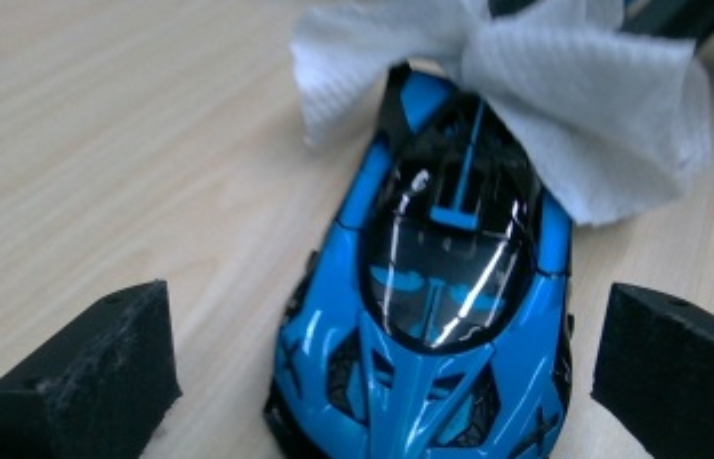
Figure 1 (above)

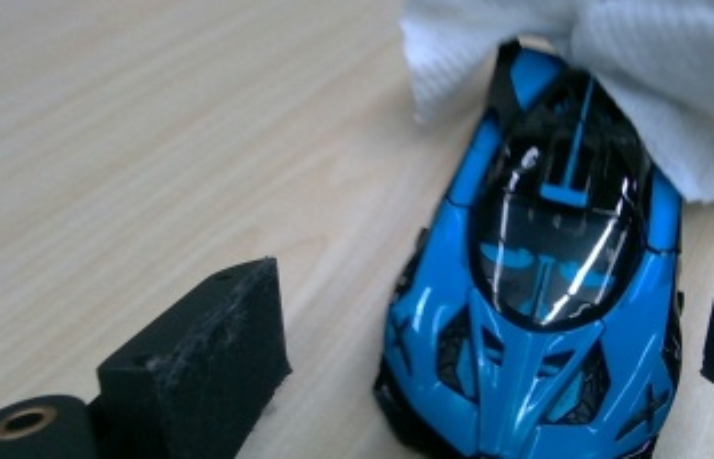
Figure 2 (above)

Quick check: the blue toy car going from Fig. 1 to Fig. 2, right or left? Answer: right
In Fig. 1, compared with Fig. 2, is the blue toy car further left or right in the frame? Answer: left
